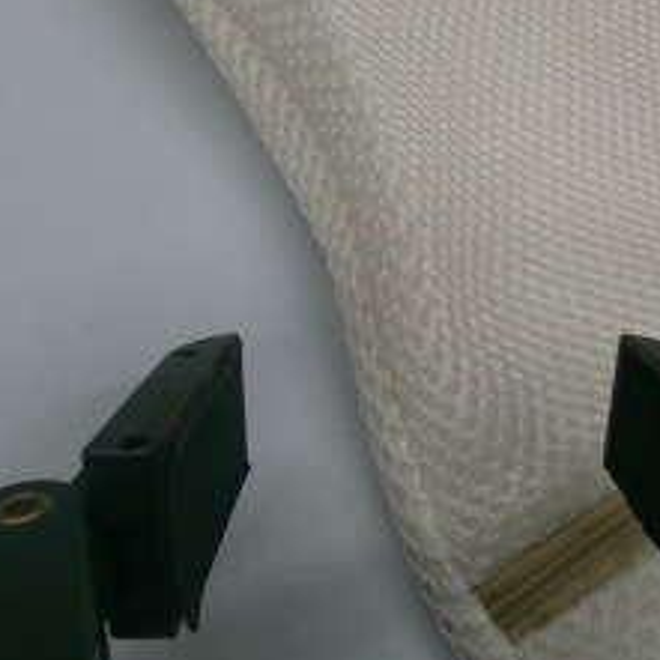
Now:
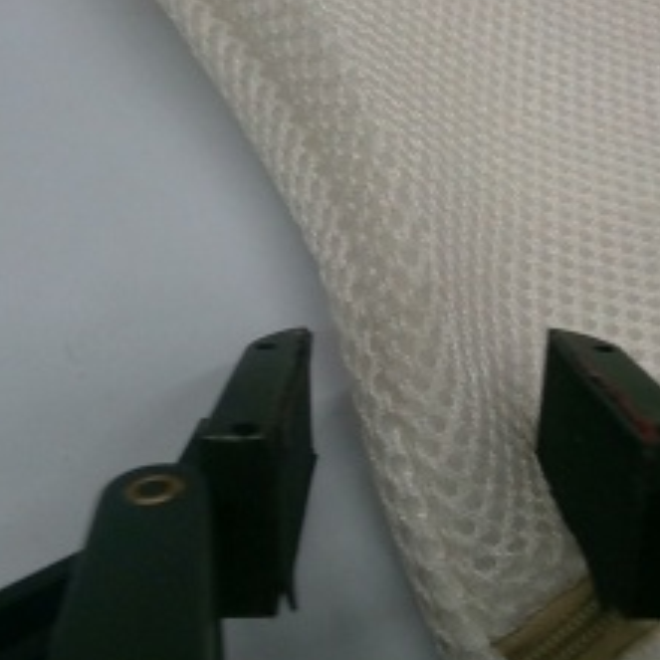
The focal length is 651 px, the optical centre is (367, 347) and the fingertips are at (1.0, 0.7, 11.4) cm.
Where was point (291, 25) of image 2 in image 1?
[305, 36]
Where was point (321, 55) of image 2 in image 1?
[331, 65]
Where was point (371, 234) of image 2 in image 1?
[372, 229]
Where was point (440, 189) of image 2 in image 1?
[437, 191]
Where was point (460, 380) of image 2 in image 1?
[451, 359]
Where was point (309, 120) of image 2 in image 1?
[319, 124]
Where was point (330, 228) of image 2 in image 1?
[337, 222]
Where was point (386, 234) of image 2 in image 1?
[384, 230]
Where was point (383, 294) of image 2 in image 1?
[380, 283]
